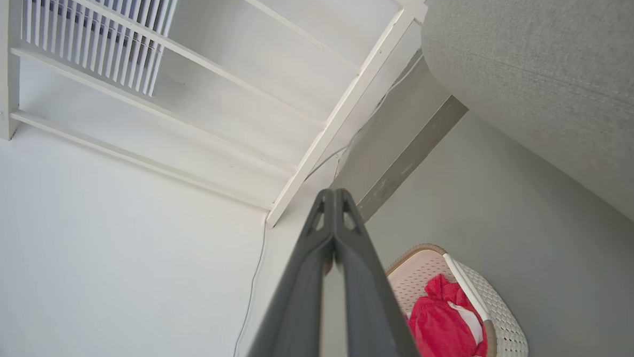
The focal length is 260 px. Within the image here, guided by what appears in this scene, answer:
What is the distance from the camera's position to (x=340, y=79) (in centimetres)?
95.7

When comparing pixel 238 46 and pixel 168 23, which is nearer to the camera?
pixel 168 23

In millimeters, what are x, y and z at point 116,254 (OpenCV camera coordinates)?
(-616, 233, 807)

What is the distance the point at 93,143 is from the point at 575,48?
1040mm

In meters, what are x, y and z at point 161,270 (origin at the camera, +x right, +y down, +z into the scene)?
(-0.503, 0.299, 0.858)

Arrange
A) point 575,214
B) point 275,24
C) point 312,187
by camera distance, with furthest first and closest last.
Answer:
point 312,187, point 275,24, point 575,214

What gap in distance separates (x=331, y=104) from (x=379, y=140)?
27.9 centimetres

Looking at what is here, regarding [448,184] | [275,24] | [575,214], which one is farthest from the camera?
[275,24]

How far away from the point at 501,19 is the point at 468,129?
17.53 inches

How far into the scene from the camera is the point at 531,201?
439 millimetres

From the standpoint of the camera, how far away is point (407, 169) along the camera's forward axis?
2.431ft

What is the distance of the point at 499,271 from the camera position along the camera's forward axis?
444mm

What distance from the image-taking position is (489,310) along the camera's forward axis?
1.113ft

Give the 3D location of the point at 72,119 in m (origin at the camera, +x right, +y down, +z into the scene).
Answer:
(-0.743, -0.180, 0.783)

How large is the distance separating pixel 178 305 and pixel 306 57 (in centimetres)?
94.3

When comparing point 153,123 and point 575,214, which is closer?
point 575,214

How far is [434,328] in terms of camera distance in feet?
1.368

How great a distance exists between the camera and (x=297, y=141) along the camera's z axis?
42.16 inches

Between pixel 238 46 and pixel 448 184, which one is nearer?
pixel 448 184

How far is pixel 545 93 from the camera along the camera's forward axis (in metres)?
0.188

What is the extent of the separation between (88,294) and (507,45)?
1.106 metres

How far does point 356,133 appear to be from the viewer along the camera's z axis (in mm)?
1029

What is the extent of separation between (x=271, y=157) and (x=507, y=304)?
27.66 inches
